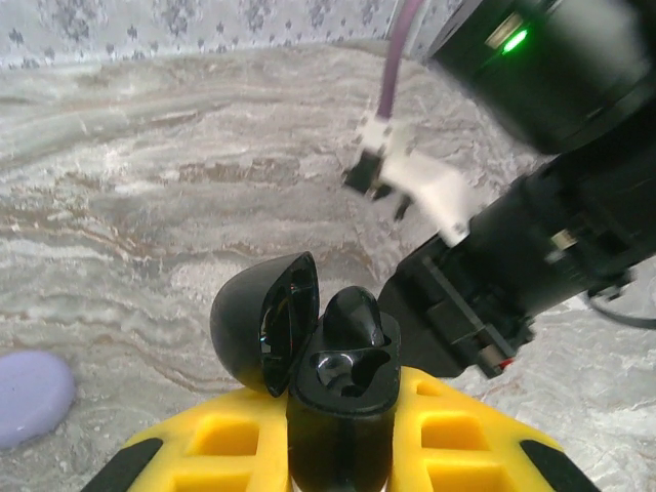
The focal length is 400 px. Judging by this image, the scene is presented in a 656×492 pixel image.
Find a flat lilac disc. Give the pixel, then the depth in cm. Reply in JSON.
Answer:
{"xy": [31, 395], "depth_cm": 20.8}

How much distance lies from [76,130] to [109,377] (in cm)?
24.7

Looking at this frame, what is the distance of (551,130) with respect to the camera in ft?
0.445

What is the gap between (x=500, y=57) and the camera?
0.126 meters

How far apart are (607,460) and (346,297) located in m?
0.320

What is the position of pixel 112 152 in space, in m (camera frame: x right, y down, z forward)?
(-0.201, -0.086, 0.362)

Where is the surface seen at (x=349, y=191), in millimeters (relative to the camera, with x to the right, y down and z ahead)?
(16, -57, 415)

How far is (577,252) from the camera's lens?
16.1 cm

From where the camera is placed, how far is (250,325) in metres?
0.068

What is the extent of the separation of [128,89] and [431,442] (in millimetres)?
474

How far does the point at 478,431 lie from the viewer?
67 mm

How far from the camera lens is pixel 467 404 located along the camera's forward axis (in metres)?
0.073

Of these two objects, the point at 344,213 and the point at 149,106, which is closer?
the point at 344,213

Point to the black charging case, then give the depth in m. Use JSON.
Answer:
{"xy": [340, 431], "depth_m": 0.065}

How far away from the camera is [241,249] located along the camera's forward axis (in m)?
0.330

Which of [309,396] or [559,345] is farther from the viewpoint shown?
[559,345]

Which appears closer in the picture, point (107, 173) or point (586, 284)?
point (586, 284)

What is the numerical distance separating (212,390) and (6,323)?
0.133 meters

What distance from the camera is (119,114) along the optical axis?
0.399 m
